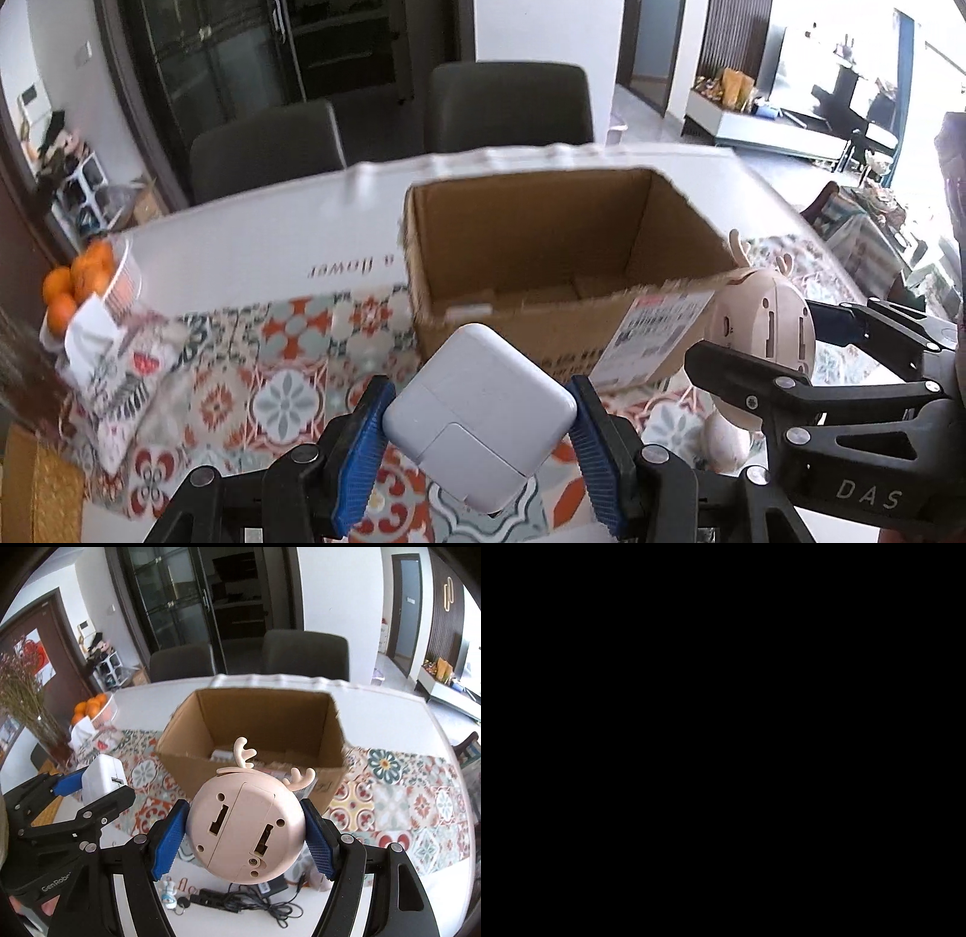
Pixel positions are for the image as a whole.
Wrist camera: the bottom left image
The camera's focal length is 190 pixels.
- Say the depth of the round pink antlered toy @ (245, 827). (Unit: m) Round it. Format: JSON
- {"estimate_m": 0.09}
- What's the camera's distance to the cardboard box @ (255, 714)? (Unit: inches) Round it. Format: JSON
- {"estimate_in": 13}
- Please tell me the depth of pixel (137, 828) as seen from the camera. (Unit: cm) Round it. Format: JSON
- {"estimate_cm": 32}
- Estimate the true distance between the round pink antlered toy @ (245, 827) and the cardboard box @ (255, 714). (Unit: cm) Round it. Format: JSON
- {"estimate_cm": 25}
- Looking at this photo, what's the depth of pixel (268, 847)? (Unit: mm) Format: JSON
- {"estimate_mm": 89}
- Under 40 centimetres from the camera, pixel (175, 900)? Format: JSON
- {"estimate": true}
